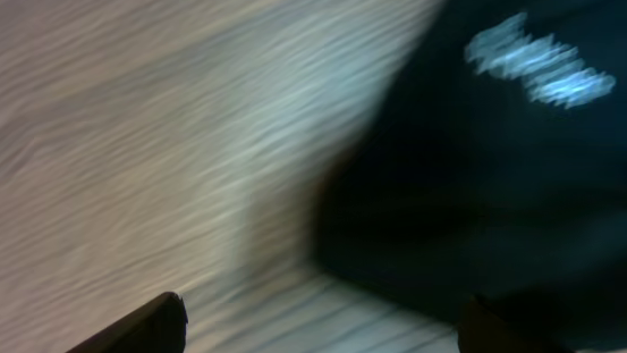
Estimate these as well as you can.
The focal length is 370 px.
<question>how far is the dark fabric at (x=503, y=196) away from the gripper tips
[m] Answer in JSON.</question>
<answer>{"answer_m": 0.090}</answer>
